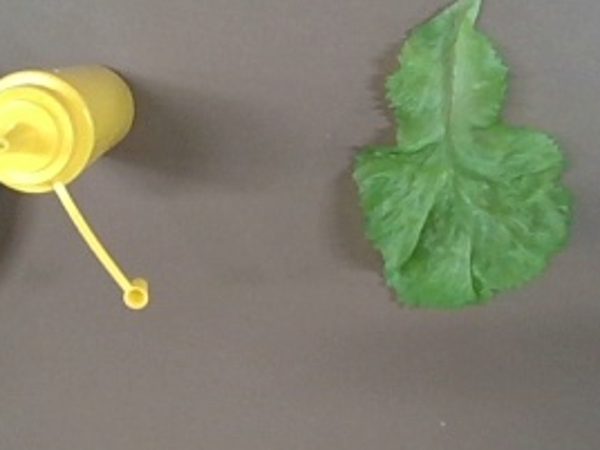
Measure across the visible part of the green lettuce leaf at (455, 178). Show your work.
Real size ~ 13.9 cm
Edge pixels: (398, 68), (511, 287)
Size in the image = sqrt((511 - 398)**2 + (287 - 68)**2) = 246 px
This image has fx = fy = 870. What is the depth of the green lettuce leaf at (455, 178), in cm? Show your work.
Depth = focal length * real size / size in the image = 870 * 13.9 / 246 = 49.2 cm
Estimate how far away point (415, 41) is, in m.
0.455
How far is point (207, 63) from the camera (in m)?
0.466
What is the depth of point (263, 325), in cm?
49.9
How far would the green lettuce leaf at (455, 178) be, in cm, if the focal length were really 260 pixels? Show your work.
Depth = focal length * real size / size in the image = 260 * 13.9 / 246 = 14.7 cm
